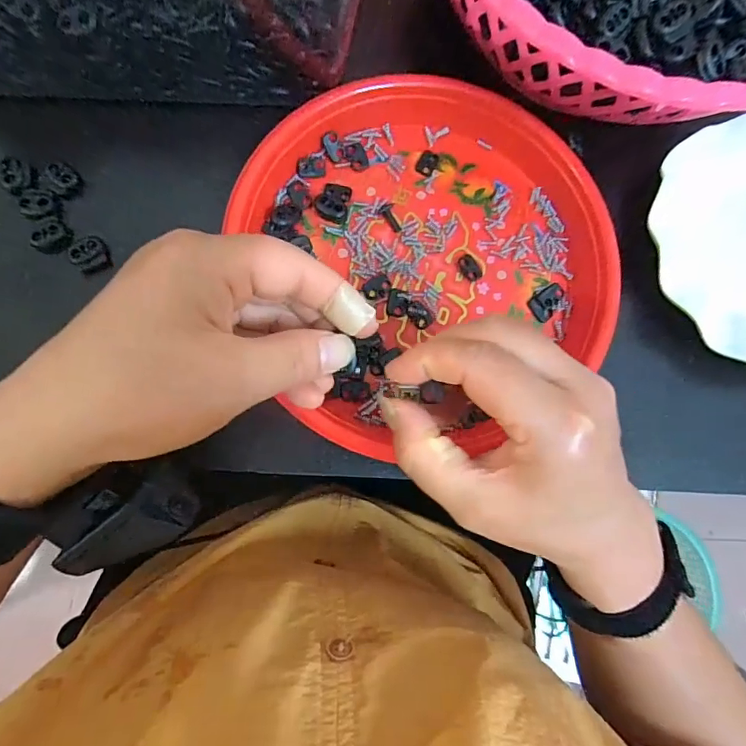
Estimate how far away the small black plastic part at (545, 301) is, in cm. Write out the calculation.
Endpoints: (532, 315), (561, 287)
Real size ≈ 2.6 cm
Size in the image = √((561 − 532)² + (315 − 287)²) = 40 px
Focal length ≈ 470 px
Depth = focal length × real size / size in the image = 470 × 2.6 / 40 = 30.6 cm
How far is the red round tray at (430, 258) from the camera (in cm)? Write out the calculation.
Endpoints: (277, 399), (618, 245)
Real size ≈ 23.2 cm
Size in the image = √((618 − 277)² + (399 − 245)²) = 374 px
Depth = focal length × real size / size in the image = 470 × 23.2 / 374 = 29.2 cm
